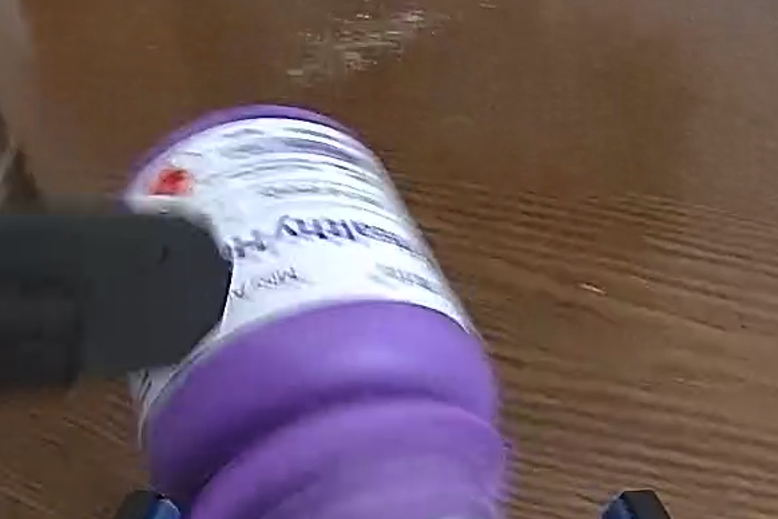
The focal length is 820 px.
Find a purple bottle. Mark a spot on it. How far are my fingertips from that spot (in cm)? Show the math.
Where the fingertips would meet: at (402, 513), depth ≈ 12.9 cm
Purple bottle: at (318, 377), depth ≈ 11.8 cm
Forward = object depth - fingertip depth = 11.8 - 12.9 = -1.1 cm
Right of the fingertips ≈ -1.2 cm
Down from the fingertips ≈ -2.3 cm
Straight-line distance = √(forward² + right² + down²) = √((-1.1)² + (-1.2)² + (-2.3)²) = 2.8 cm
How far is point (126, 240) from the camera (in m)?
0.08
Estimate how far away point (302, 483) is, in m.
0.11
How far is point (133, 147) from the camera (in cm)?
27.0
